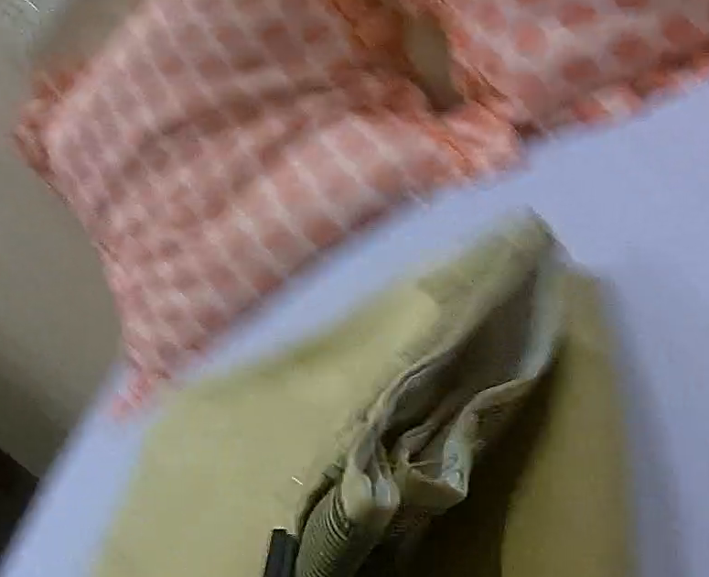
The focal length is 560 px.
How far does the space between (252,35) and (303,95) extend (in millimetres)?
83

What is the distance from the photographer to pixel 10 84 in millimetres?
656

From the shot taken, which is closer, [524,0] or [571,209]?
[571,209]

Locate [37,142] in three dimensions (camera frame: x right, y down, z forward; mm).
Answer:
(-432, -225, 683)

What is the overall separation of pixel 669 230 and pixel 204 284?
16.73 inches

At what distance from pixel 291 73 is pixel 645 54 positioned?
333 mm

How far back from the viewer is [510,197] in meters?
0.389

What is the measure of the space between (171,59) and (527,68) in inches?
14.12

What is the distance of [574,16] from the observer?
0.364 metres

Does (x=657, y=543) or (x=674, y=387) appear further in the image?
(x=674, y=387)

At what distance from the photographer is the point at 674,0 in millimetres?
326

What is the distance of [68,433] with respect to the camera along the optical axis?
100.6 cm

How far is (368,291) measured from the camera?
1.353ft

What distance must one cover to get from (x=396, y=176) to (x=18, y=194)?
0.604m

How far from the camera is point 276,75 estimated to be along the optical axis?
0.543m

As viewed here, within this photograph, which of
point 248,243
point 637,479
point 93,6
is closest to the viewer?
point 637,479

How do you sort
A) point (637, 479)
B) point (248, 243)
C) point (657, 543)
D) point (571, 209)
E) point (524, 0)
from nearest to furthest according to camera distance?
1. point (657, 543)
2. point (637, 479)
3. point (571, 209)
4. point (524, 0)
5. point (248, 243)

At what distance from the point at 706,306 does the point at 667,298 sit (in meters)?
0.021

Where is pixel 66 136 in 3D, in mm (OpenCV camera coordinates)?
(-350, -205, 622)

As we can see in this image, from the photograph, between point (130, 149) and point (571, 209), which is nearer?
point (571, 209)

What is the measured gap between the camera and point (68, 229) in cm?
77.0

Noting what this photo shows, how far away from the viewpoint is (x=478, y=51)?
0.441 meters

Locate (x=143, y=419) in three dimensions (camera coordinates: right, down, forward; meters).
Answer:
(-0.222, 0.132, 0.550)
